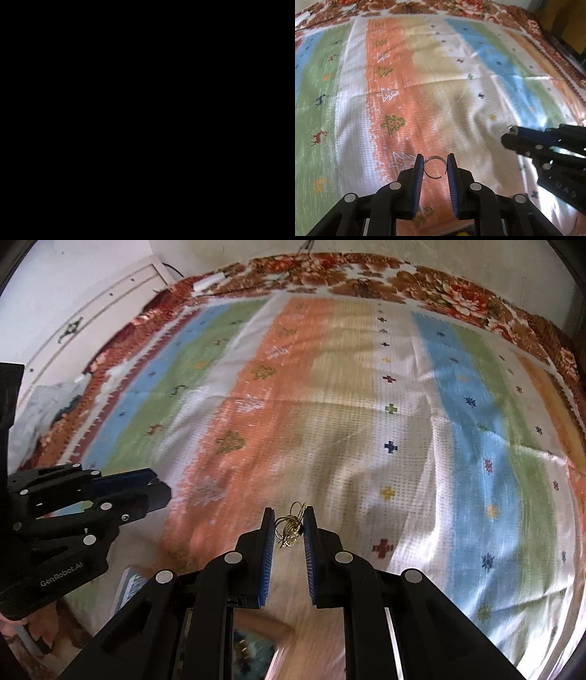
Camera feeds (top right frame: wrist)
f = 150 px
| sensor-to-striped bedspread at column 447, row 99 distance (centimeters) | 29.3 |
| closer: pixel column 495, row 190 or pixel column 507, row 138 | pixel column 507, row 138 |
| camera distance pixel column 449, row 63 minus pixel column 321, row 140 (centimeters) | 16.7 |
| sensor-to-pixel column 480, row 0 distance (centimeters) | 70.7 |
| distance camera to pixel column 542, row 138 (centimeters) | 13.2 |
| depth to pixel column 536, row 14 (centimeters) | 78.1 |
| direct distance the striped bedspread at column 447, row 99–pixel column 321, row 140 (centimeters) | 25.0 |
